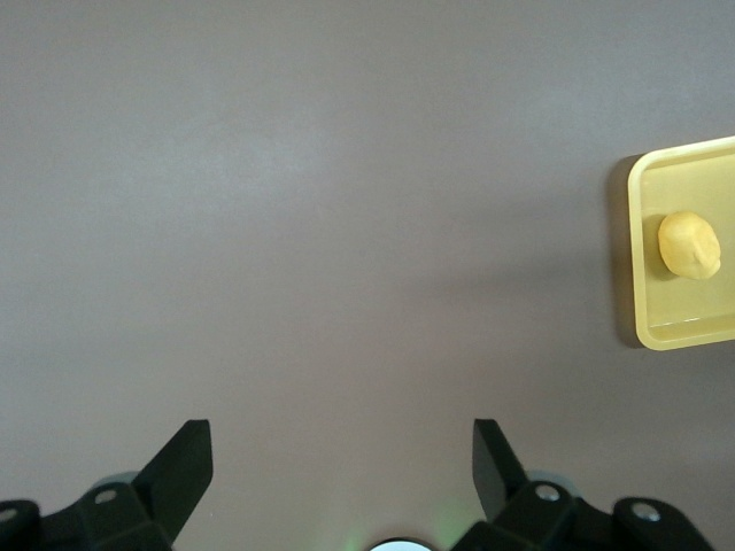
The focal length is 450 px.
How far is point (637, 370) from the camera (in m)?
0.618
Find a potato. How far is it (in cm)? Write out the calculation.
Position in the image: (690, 243)
Endpoints: (689, 211), (689, 278)
Size in the image = 278 − 211 = 67 px
Actual size ≈ 8.3 cm
Distance from the camera = focal length × actual size / size in the image = 450 × 8.3 / 67 = 55.7 cm
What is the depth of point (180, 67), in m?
0.563
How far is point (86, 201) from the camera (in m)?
0.605
